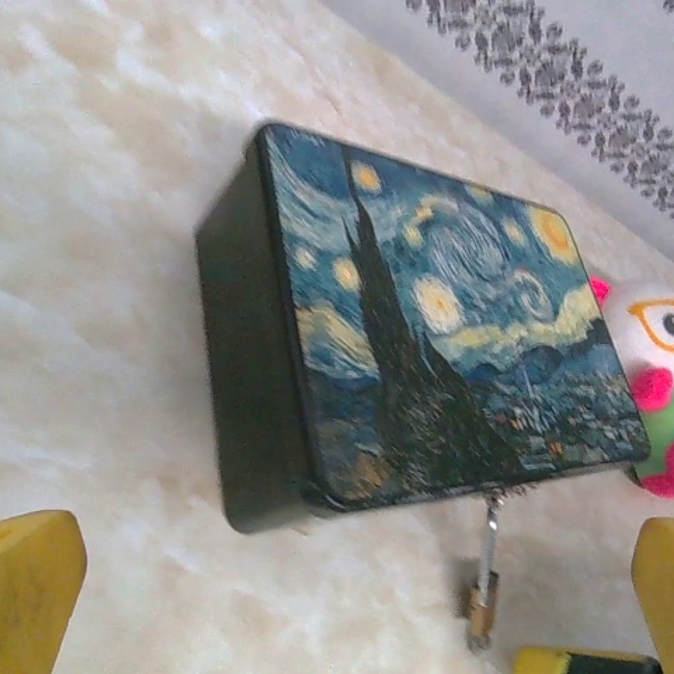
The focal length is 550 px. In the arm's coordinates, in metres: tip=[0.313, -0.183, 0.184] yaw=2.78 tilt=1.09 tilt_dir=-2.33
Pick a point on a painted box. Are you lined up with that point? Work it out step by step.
Painted box: at (409, 340)
Going straight down, the gripper lands at: (94, 598)
Offset right in the image ≈ 0.091 m
Offset up in the image ≈ 0.107 m
Image right, in the arm's axes = (cos(yaw), sin(yaw)) = (cos(2.78), sin(2.78)) = (-0.935, 0.354)
Image up, in the arm's axes = (-sin(yaw), cos(yaw)) = (-0.354, -0.935)
Move = offset right × image right + offset up × image up = 0.091 × (-0.935, 0.354) + 0.107 × (-0.354, -0.935) = (-0.123, -0.068) m
New position = tip + move = (0.313, -0.183) + (-0.123, -0.068) = (0.190, -0.251) m
Distance to move = √((-0.123)² + (-0.068)²) = 0.141 m
Lined up (within 0.02 m)? 0.141 ≥ 0.02, so no
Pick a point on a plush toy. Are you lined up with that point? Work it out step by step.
Plush toy: at (659, 344)
Going straight down, the gripper lands at: (94, 598)
Offset right in the image ≈ 0.368 m
Offset up in the image ≈ 0.199 m
Image right, in the arm's axes = (cos(yaw), sin(yaw)) = (cos(2.78), sin(2.78)) = (-0.935, 0.354)
Image up, in the arm's axes = (-sin(yaw), cos(yaw)) = (-0.354, -0.935)
Move = offset right × image right + offset up × image up = 0.368 × (-0.935, 0.354) + 0.199 × (-0.354, -0.935) = (-0.415, -0.056) m
New position = tip + move = (0.313, -0.183) + (-0.415, -0.056) = (-0.102, -0.239) m
Distance to move = √((-0.415)² + (-0.056)²) = 0.419 m
Lined up (within 0.02 m)? 0.419 ≥ 0.02, so no
